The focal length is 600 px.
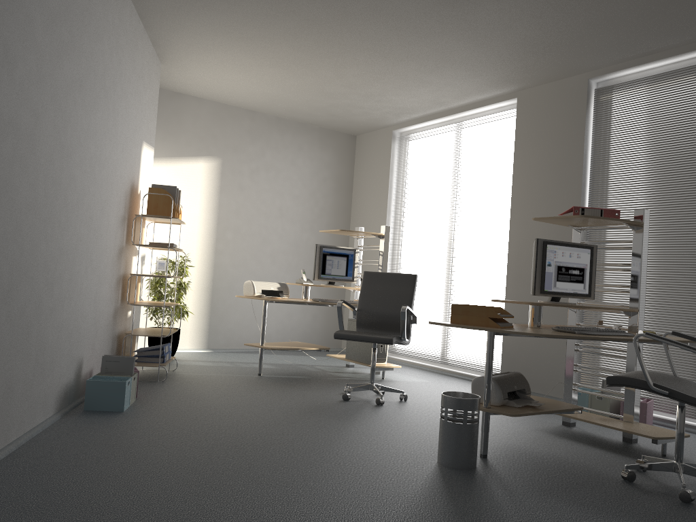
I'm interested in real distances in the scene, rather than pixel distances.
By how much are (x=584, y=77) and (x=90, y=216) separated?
14.3ft

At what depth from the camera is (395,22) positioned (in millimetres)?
4729

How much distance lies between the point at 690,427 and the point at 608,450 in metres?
1.21

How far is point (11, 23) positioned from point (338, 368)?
4.73 meters

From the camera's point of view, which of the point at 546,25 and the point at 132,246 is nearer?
the point at 546,25

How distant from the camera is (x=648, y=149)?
16.5 ft

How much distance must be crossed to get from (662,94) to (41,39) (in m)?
4.56

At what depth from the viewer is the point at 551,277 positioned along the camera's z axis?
156 inches

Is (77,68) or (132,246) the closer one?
(77,68)

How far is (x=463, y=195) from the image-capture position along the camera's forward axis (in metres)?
6.89

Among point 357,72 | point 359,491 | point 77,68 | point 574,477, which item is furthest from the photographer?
point 357,72

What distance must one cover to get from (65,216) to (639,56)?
4590 millimetres

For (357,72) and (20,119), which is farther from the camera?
(357,72)

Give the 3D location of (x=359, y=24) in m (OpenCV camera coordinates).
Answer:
(0.09, -1.89, 4.80)

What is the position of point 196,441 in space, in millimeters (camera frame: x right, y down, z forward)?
(-832, 993, 3318)

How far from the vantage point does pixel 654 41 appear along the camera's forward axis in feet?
15.6

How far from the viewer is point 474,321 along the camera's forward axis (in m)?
3.51

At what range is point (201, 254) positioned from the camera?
23.4ft

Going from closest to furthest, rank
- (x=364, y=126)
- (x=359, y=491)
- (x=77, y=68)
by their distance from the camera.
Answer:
(x=359, y=491) < (x=77, y=68) < (x=364, y=126)

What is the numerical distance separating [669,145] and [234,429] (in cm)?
402

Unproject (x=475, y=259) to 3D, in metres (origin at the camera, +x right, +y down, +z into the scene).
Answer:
(1.37, -0.02, 6.49)

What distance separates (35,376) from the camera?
3221mm

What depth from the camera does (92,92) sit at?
386cm
